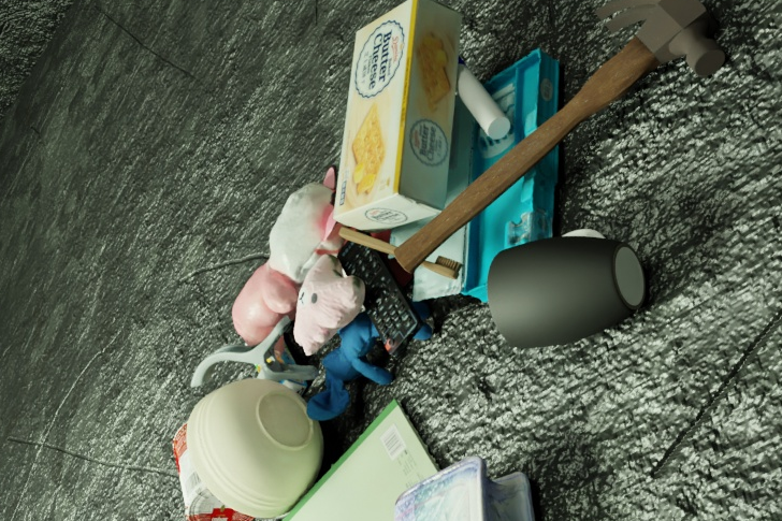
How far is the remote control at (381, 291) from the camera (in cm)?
96.5
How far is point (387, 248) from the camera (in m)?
0.928
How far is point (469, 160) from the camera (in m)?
0.908
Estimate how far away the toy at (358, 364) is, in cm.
100.3
